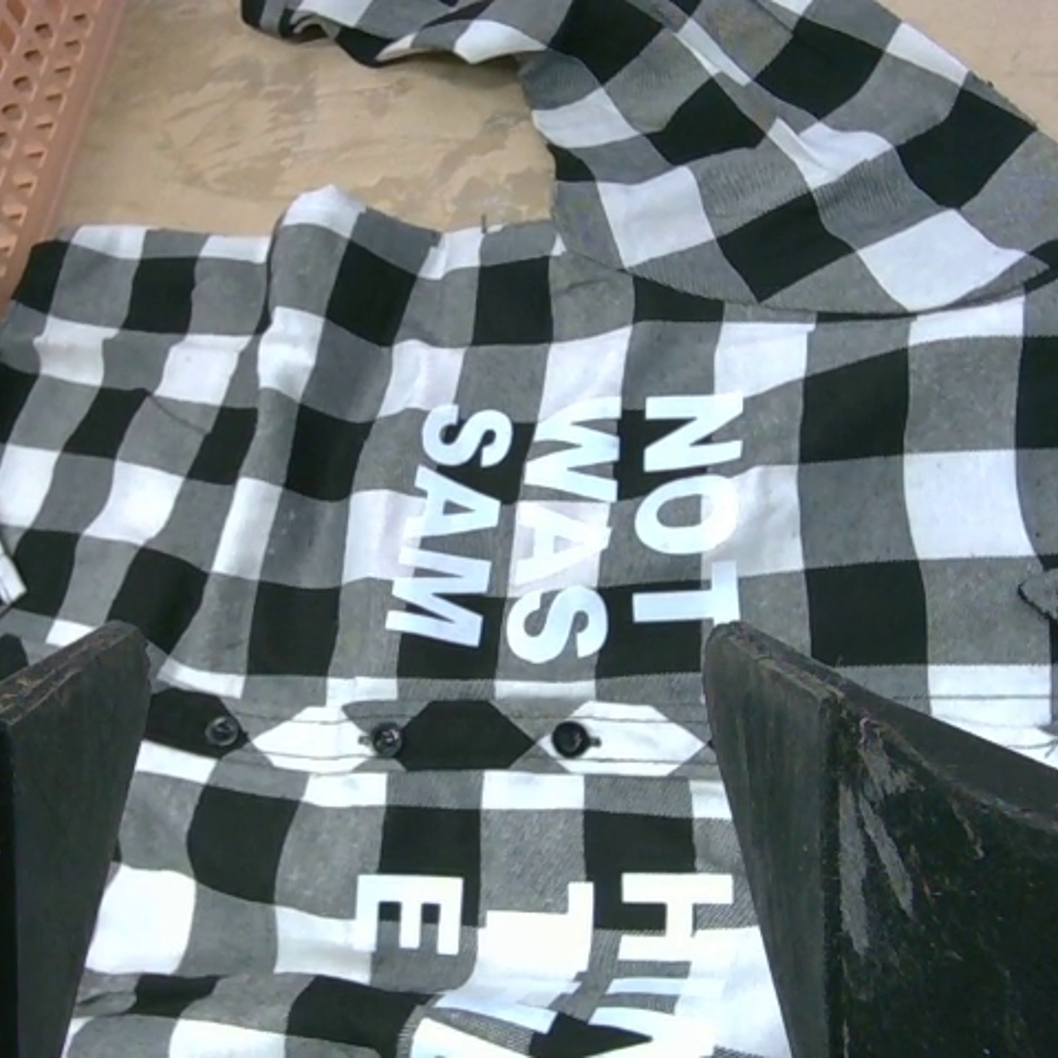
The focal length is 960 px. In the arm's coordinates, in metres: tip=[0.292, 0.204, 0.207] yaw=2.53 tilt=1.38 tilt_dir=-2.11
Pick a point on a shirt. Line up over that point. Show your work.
Shirt: pixel (541, 395)
Where the gripper would land: (620, 844)
Gap right in the image ≈ -0.016 m
Gap up in the image ≈ 0.177 m
Image right, in the arm's axes = (cos(yaw), sin(yaw)) = (cos(2.53), sin(2.53)) = (-0.819, 0.574)
Image up, in the arm's axes = (-sin(yaw), cos(yaw)) = (-0.574, -0.819)
Move = gap right × image right + gap up × image up = -0.016 × (-0.819, 0.574) + 0.177 × (-0.574, -0.819) = (-0.088, -0.154) m
Goal = tip + move = (0.292, 0.204) + (-0.088, -0.154) = (0.204, 0.050) m
Distance to move = √((-0.088)² + (-0.154)²) = 0.177 m
Lined up before the move (within 0.02 m)? 0.177 ≥ 0.02, so no
